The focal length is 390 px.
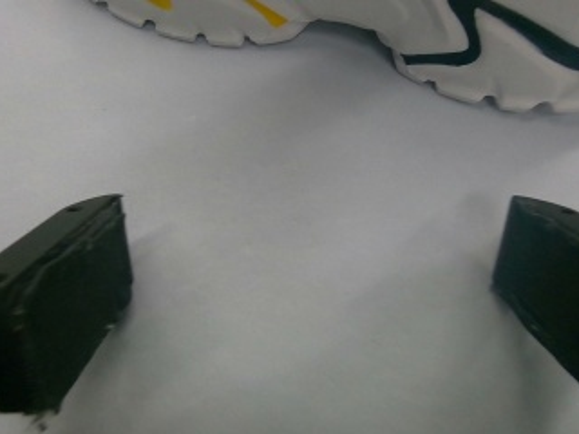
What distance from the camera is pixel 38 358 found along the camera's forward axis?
0.060 metres

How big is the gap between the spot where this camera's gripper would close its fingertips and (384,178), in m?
0.022

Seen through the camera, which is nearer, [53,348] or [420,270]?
[53,348]

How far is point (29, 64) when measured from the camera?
0.126 metres

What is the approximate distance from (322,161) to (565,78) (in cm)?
7.0

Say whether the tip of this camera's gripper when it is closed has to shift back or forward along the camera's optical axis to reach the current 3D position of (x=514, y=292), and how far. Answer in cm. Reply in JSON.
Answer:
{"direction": "back", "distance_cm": 2.8}

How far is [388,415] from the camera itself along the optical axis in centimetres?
8.9

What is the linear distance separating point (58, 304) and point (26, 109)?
84mm

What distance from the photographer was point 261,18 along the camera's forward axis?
0.393 ft

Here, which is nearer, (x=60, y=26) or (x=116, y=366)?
(x=116, y=366)

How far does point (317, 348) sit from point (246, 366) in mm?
17

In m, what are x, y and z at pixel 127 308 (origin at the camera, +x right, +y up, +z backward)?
(-0.040, -0.023, -0.097)

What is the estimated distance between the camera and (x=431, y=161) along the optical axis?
0.114 m

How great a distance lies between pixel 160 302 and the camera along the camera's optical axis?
98 millimetres

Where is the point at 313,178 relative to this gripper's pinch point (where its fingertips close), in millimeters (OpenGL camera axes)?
(-3, 13, 0)

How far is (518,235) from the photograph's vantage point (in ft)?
0.268

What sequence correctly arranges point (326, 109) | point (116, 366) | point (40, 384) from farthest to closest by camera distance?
point (326, 109) → point (116, 366) → point (40, 384)

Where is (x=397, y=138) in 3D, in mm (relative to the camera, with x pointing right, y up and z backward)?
(32, 23, -117)

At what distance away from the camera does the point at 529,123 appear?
0.390 ft

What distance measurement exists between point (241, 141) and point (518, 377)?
0.308 feet

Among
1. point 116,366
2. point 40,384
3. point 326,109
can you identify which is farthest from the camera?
point 326,109

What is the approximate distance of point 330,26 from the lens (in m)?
0.134

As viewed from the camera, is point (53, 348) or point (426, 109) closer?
point (53, 348)

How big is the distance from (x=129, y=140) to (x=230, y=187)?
0.113 feet

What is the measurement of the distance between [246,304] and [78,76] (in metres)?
0.091

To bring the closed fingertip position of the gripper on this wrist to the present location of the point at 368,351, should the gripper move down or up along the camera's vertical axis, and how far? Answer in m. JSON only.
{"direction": "down", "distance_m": 0.030}

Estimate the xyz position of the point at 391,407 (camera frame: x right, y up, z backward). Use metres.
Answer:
(0.023, -0.044, -0.089)
